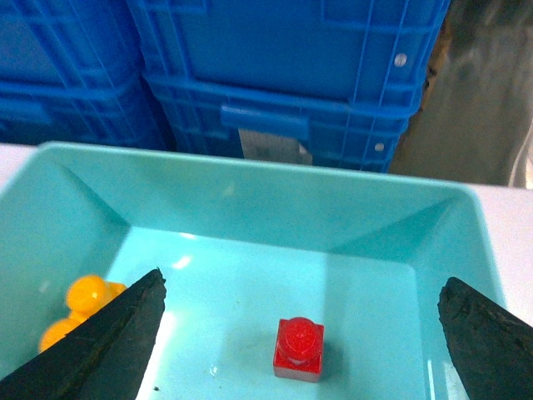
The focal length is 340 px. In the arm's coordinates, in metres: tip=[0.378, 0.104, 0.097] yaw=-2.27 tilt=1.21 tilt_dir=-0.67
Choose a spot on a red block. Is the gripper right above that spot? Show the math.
Red block: at (299, 348)
Going straight down, the gripper lands at: (300, 396)
Gap right in the picture ≈ 0.000 m
Gap up in the picture ≈ 0.017 m
Picture right, in the arm's axes = (cos(yaw), sin(yaw)) = (cos(-2.27), sin(-2.27)) = (-0.644, -0.765)
Picture up, in the arm's axes = (-sin(yaw), cos(yaw)) = (0.765, -0.644)
Move = gap right × picture right + gap up × picture up = 0.000 × (-0.644, -0.765) + 0.017 × (0.765, -0.644) = (0.013, -0.011) m
Target = tip + move = (0.378, 0.104) + (0.013, -0.011) = (0.391, 0.093) m
Length of the move = √(0.013² + (-0.011)²) = 0.017 m
Lined up (within 0.02 m)? 0.017 < 0.02, so yes
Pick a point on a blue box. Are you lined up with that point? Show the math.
Blue box: at (291, 58)
Going straight down, the gripper lands at: (300, 396)
Gap right in the picture ≈ 0.002 m
Gap up in the picture ≈ 0.284 m
Picture right, in the arm's axes = (cos(yaw), sin(yaw)) = (cos(-2.27), sin(-2.27)) = (-0.644, -0.765)
Picture up, in the arm's axes = (-sin(yaw), cos(yaw)) = (0.765, -0.644)
Move = gap right × picture right + gap up × picture up = 0.002 × (-0.644, -0.765) + 0.284 × (0.765, -0.644) = (0.216, -0.184) m
Target = tip + move = (0.378, 0.104) + (0.216, -0.184) = (0.594, -0.080) m
Length of the move = √(0.216² + (-0.184)²) = 0.284 m
Lined up (within 0.02 m)? 0.284 ≥ 0.02, so no
